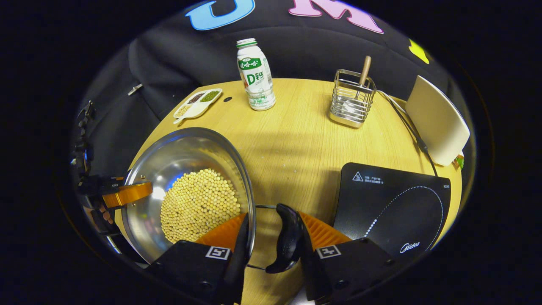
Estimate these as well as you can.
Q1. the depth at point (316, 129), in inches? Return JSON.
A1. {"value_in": 10}

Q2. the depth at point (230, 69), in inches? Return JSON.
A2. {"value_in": 19}

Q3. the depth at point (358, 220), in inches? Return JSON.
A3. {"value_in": 4}

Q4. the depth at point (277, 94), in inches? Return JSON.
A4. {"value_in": 14}

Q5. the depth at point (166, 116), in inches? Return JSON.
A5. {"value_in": 17}

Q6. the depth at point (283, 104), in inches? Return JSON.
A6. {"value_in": 13}

